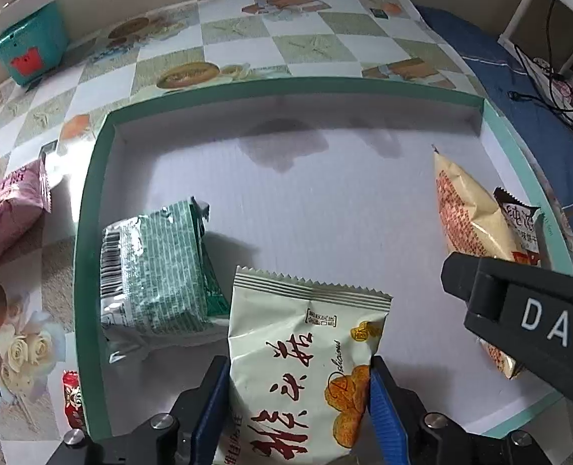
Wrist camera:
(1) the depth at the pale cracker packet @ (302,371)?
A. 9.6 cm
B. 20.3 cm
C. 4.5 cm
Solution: A
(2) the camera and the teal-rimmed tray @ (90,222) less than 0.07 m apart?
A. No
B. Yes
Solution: A
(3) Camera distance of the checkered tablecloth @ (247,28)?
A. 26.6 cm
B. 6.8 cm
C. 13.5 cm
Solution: A
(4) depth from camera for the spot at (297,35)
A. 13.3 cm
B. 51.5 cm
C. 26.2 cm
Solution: C
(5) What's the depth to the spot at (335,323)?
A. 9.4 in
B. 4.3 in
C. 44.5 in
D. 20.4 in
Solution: B
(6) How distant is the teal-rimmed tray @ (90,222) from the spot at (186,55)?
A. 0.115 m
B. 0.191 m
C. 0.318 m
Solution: B
